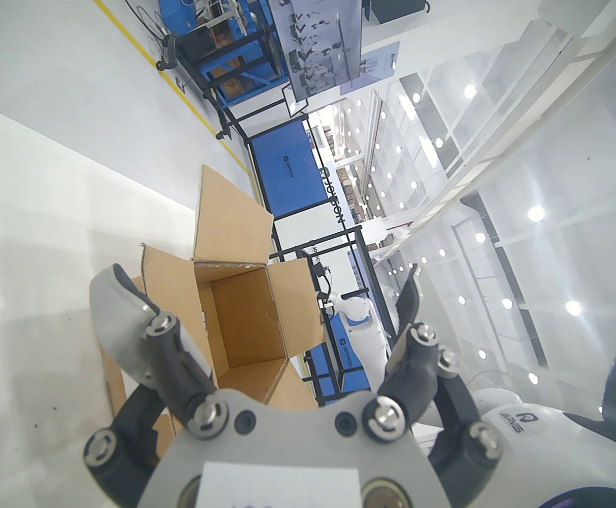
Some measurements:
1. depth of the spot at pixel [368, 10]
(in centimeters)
283.6 cm.
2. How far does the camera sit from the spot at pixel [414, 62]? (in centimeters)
342.7 cm.
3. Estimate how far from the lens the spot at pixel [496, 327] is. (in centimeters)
477.6 cm.
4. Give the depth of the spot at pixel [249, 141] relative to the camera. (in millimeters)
3954 mm.
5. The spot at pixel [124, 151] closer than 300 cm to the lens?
Yep.
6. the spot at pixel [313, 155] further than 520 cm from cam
Nope.
